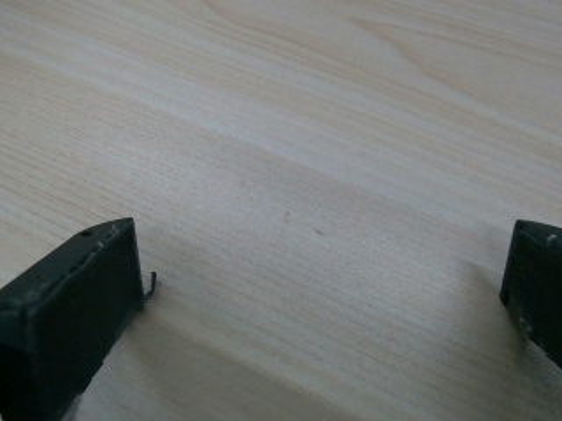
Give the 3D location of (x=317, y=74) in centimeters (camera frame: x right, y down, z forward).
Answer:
(1.3, -4.8, 13.4)

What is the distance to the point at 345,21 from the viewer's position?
14.6cm

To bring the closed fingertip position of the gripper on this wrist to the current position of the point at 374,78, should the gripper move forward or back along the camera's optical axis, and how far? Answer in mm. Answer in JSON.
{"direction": "forward", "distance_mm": 21}

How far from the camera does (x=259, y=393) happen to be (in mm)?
90

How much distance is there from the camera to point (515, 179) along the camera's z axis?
0.114m

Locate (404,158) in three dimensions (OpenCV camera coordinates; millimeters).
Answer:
(39, -16, 118)

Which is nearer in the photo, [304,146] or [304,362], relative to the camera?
[304,362]

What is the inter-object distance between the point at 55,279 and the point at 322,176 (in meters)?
0.077

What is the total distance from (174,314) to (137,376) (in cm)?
1.6

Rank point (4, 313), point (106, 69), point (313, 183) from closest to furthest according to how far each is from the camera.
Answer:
point (4, 313) → point (313, 183) → point (106, 69)

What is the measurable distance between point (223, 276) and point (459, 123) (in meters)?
0.090

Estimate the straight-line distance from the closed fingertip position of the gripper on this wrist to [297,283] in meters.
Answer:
0.018

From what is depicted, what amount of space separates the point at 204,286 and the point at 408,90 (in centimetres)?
9.3

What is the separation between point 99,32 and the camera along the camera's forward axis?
0.478 ft

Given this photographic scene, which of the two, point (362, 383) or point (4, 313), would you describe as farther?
point (362, 383)

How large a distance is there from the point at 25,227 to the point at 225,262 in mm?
59

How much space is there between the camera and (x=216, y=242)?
0.107m

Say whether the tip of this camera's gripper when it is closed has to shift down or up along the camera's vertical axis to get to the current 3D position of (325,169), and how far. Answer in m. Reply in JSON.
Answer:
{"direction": "up", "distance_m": 0.019}

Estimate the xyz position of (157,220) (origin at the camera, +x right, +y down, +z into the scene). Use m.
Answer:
(-0.036, 0.003, 0.111)

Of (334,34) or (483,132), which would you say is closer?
(483,132)

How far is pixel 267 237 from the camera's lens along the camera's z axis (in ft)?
0.353

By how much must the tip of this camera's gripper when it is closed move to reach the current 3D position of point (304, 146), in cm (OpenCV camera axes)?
(-0.3, -2.7, 0.9)

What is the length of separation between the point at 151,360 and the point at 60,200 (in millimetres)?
56

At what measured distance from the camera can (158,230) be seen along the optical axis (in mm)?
109

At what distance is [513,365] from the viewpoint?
92mm

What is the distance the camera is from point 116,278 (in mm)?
75

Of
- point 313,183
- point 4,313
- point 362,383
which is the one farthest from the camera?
point 313,183
